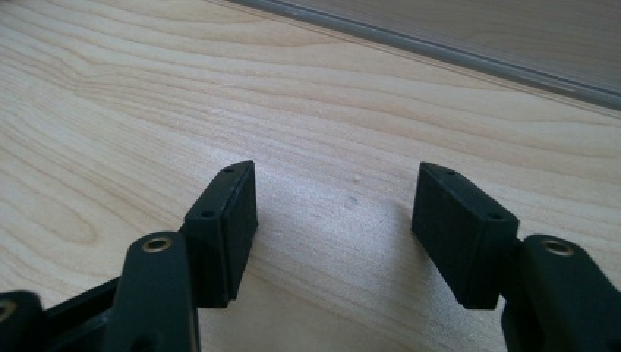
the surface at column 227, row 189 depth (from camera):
7.9 centimetres
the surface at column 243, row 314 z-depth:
9.7 centimetres
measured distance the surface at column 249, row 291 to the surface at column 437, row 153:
8.8 centimetres
